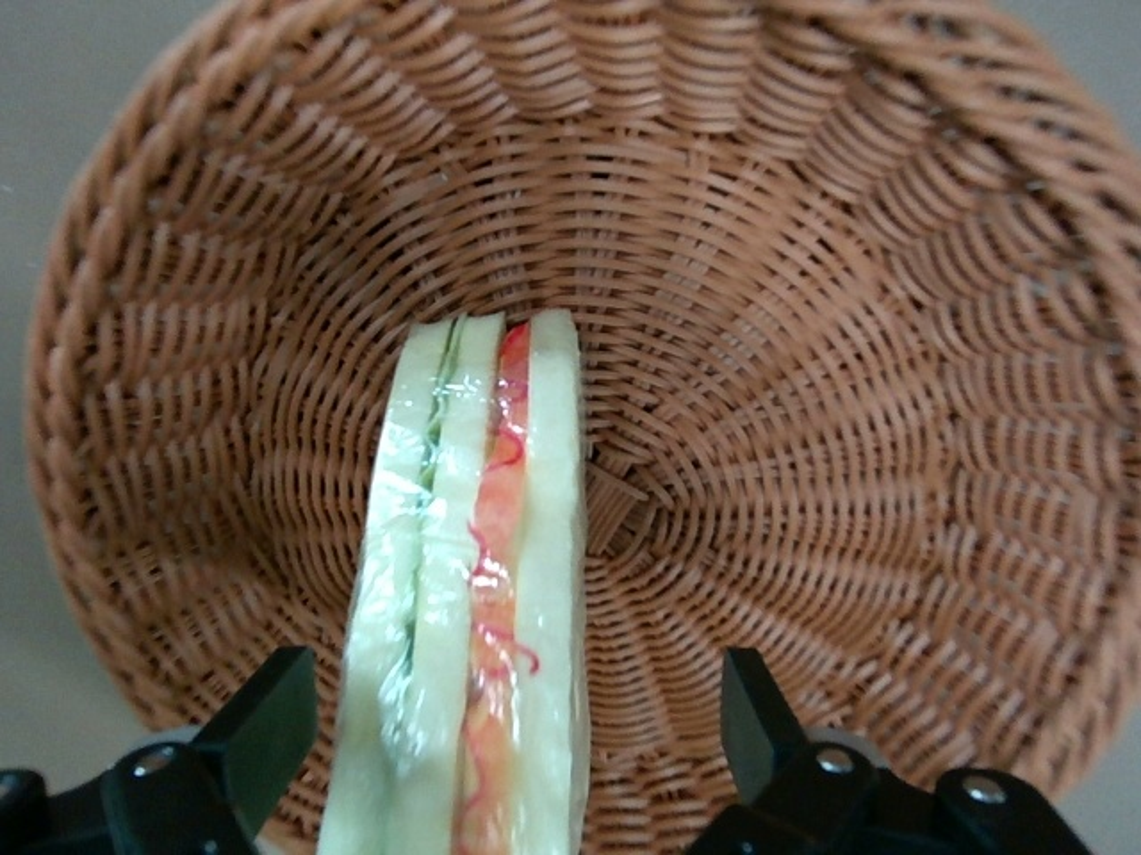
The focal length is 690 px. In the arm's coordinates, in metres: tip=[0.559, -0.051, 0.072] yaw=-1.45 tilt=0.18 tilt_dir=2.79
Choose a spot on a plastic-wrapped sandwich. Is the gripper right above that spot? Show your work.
Plastic-wrapped sandwich: pixel (460, 757)
Going straight down, the gripper lands at: (524, 658)
Gap right in the image ≈ -0.009 m
Gap up in the image ≈ -0.002 m
Image right, in the arm's axes = (cos(yaw), sin(yaw)) = (cos(-1.45), sin(-1.45)) = (0.121, -0.993)
Image up, in the arm's axes = (-sin(yaw), cos(yaw)) = (0.993, 0.121)
Move = gap right · image right + gap up · image up = -0.009 · (0.121, -0.993) + (-0.002) · (0.993, 0.121) = (-0.003, 0.009) m
Goal = tip + move = (0.559, -0.051) + (-0.003, 0.009) = (0.556, -0.042) m
Length of the move = √((-0.003)² + 0.009²) = 0.009 m
Lined up (within 0.02 m)? 0.009 < 0.02, so yes
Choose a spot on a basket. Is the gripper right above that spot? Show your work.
Basket: pixel (833, 230)
Going straight down, the gripper lands at: (524, 658)
Gap right in the image ≈ 0.077 m
Gap up in the image ≈ 0.094 m
Image right, in the arm's axes = (cos(yaw), sin(yaw)) = (cos(-1.45), sin(-1.45)) = (0.121, -0.993)
Image up, in the arm's axes = (-sin(yaw), cos(yaw)) = (0.993, 0.121)
Move = gap right · image right + gap up · image up = 0.077 · (0.121, -0.993) + 0.094 · (0.993, 0.121) = (0.103, -0.065) m
Goal = tip + move = (0.559, -0.051) + (0.103, -0.065) = (0.662, -0.116) m
Length of the move = √(0.103² + (-0.065)²) = 0.122 m
Lined up (within 0.02 m)? 0.122 ≥ 0.02, so no
